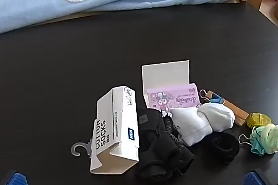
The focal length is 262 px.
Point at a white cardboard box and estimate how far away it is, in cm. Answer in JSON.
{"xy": [115, 130], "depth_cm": 22.8}
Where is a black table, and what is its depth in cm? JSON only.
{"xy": [47, 77], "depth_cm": 35.4}
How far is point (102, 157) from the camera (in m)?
0.234
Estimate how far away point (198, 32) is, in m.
0.441
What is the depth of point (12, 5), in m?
0.433
